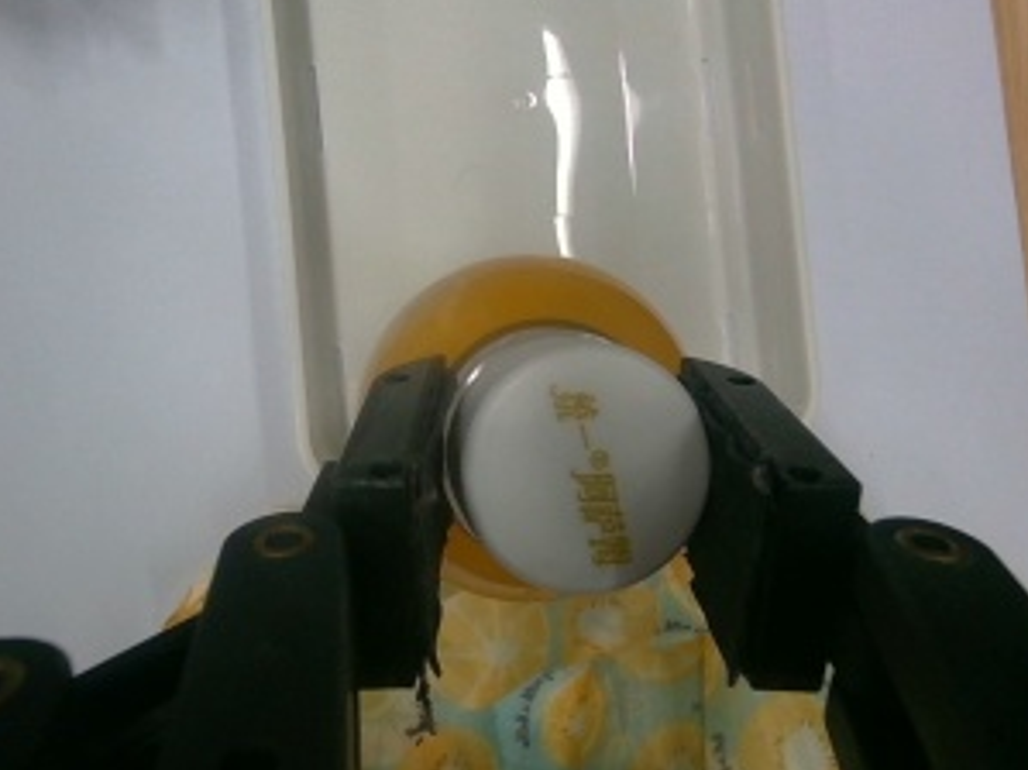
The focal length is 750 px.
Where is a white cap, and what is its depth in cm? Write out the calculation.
Pixel: (575, 438)
Opposite edges: (448, 460), (706, 460)
Size in pixels = 706 - 448 = 258 px
Actual size ≈ 3.1 cm
Distance = focal length × actual size / size in pixels = 750 × 3.1 / 258 = 9.0 cm
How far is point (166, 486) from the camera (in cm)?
29.5
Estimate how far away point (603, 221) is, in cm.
32.3
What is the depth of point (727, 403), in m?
0.09
